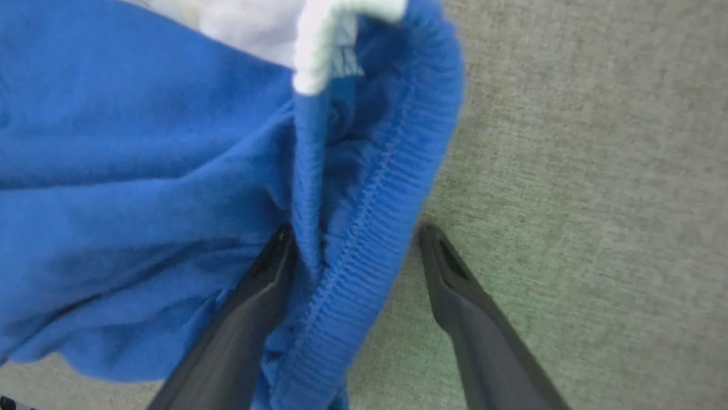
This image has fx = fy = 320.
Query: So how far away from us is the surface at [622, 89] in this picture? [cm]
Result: 8.7
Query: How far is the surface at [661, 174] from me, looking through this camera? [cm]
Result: 9.0
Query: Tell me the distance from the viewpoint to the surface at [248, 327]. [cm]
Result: 7.0
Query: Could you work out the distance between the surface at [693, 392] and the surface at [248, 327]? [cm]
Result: 13.9
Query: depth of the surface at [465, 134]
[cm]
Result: 9.2
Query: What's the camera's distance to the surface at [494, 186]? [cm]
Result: 9.3
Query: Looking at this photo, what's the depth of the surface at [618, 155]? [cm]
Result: 9.0
